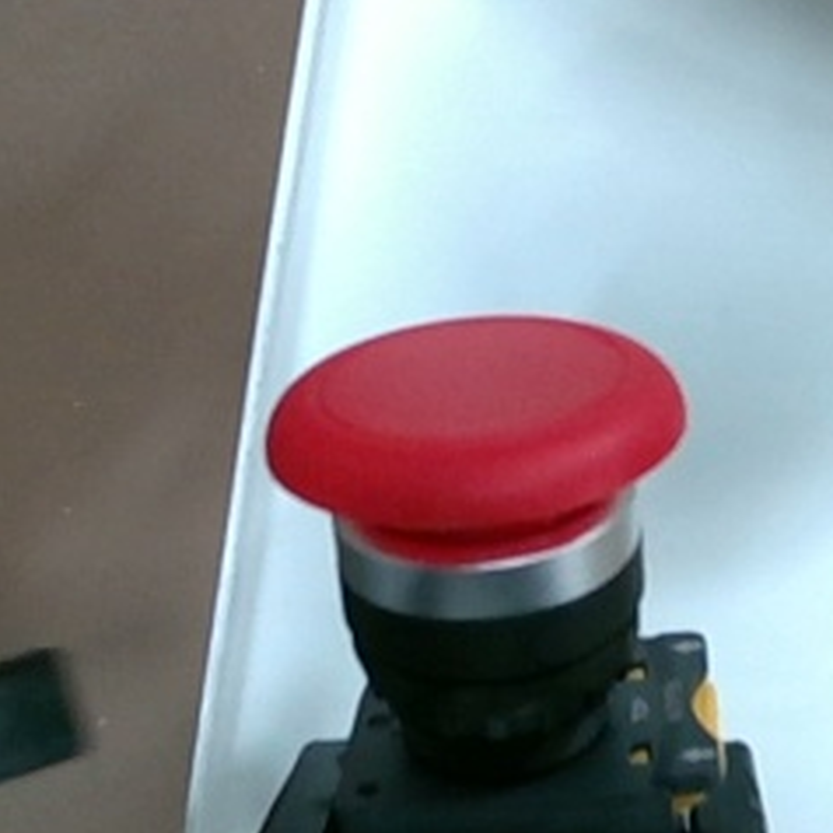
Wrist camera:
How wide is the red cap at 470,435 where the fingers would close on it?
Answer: I'd put it at 0.038 meters.
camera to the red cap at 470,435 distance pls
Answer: I'd say 0.122 meters.
